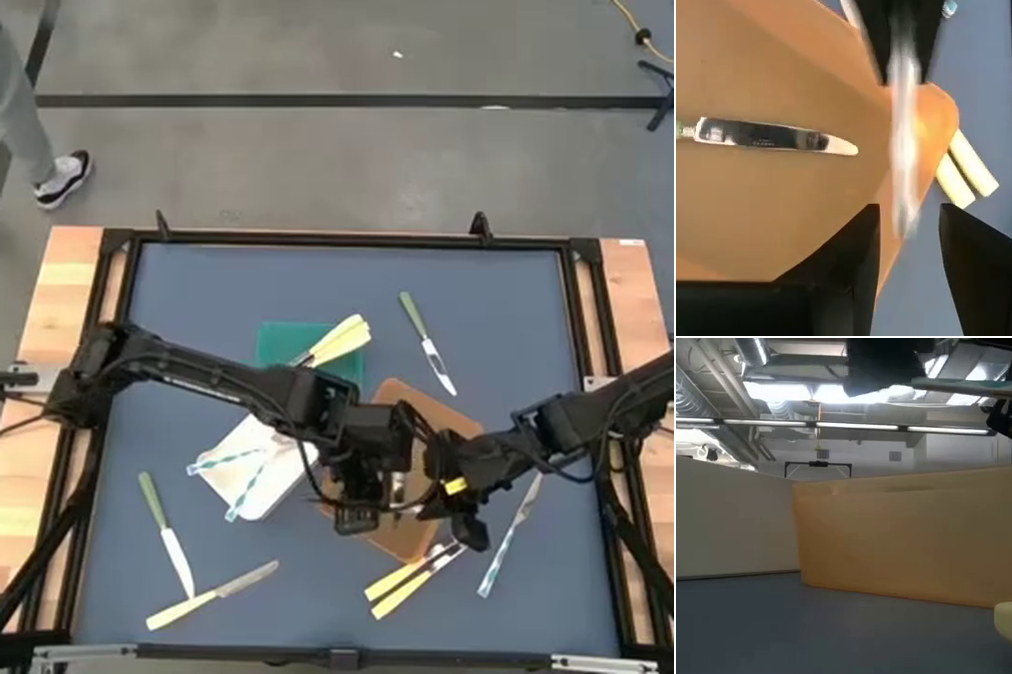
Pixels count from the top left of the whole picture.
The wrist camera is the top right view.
Lateral offset, tool tip to the green-handled knife at pixel [757, 134]? No need to be exact.
left 10 centimetres
Suppose you drive the end effector forward by 20 centimetres. Would you still come up short of the green-handled knife at pixel [757, 134]? Yes or no?
no
